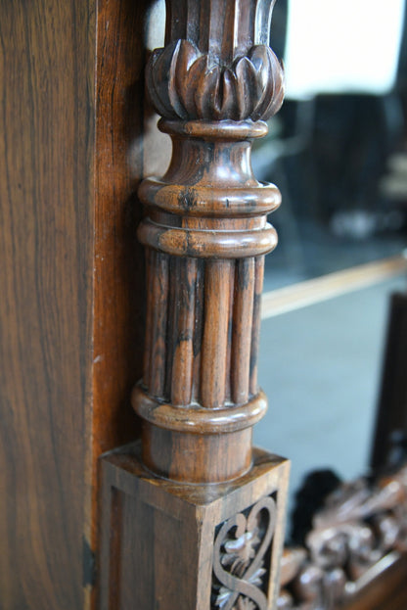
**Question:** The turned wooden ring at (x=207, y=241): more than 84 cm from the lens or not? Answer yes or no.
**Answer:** No

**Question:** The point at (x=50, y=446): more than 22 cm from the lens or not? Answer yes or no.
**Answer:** Yes

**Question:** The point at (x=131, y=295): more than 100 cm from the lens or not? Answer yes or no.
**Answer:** No

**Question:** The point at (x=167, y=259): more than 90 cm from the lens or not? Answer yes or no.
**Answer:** No

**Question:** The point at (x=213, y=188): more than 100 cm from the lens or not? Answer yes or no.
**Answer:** No

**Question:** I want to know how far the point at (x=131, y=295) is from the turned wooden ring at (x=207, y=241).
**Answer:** 7.6 cm

